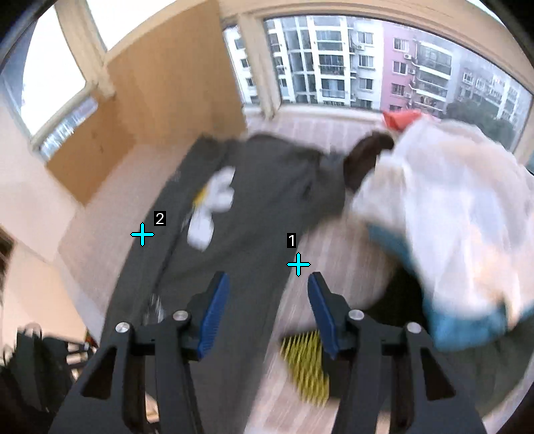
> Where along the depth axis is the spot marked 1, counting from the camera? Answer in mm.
313 millimeters
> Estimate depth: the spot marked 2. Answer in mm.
399 millimeters
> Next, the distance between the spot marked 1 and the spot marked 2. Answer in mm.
342 millimeters
